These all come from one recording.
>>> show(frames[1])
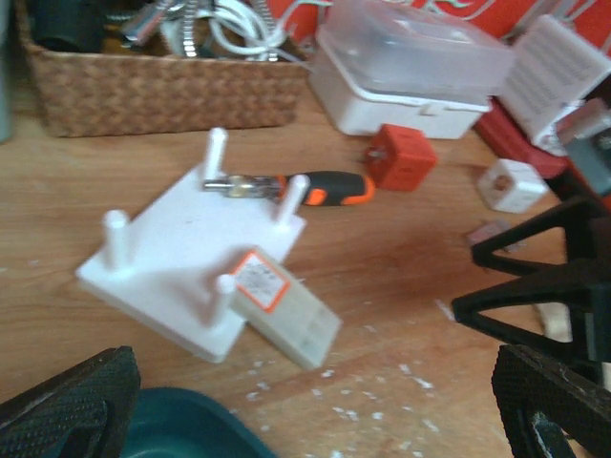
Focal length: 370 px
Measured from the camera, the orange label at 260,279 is 11.2 inches away.
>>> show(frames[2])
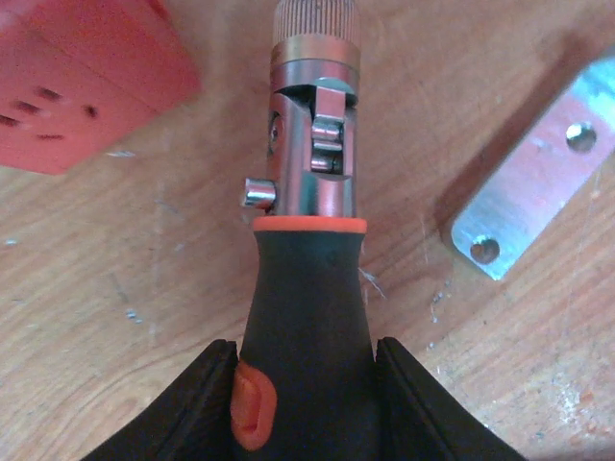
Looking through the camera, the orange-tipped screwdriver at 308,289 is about 2.9 inches away.
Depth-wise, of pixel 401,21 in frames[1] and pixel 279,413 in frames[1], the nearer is pixel 279,413 in frames[1].
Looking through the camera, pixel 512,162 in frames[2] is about 4.1 inches away.
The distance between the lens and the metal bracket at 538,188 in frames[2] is 4.1 inches.
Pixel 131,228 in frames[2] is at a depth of 4.9 inches.
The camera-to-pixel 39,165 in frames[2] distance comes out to 4.5 inches.
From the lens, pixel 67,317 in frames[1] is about 10.0 inches away.
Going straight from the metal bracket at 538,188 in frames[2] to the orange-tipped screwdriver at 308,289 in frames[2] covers 2.9 inches.
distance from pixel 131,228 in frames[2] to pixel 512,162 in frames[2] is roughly 4.7 inches
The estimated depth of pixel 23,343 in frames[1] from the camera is 9.3 inches.
